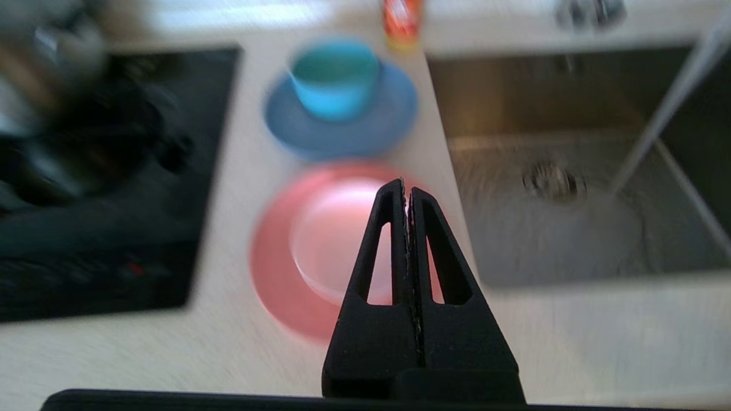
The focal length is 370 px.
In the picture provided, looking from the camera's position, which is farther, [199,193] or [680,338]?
[199,193]

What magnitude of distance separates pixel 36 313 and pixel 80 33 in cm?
37.7

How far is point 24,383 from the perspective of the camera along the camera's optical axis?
0.35m

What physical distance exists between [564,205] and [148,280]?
671 millimetres

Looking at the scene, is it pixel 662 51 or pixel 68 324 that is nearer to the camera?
pixel 68 324

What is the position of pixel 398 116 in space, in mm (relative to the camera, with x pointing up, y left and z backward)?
(126, -40, -481)

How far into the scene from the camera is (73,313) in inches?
14.64

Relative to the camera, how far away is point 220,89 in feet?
1.75

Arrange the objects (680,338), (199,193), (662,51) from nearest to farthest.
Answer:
(680,338) < (199,193) < (662,51)

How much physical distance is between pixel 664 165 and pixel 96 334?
0.94 meters

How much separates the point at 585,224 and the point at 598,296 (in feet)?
1.14

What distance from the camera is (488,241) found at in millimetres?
649

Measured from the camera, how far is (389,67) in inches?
20.50

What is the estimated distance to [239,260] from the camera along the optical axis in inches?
15.70

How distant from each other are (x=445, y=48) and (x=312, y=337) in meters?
0.50

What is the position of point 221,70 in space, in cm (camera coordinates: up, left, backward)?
(21.7, 22.0, -55.8)

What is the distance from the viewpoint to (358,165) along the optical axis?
0.42m

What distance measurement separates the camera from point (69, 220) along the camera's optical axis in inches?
16.78

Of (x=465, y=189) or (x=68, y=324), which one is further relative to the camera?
(x=465, y=189)

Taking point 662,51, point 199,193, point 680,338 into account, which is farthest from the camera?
point 662,51

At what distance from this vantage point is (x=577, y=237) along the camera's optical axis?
65.2cm

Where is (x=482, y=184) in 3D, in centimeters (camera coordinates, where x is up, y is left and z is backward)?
(5.8, -22.1, -72.1)

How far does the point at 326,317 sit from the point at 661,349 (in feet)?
1.00
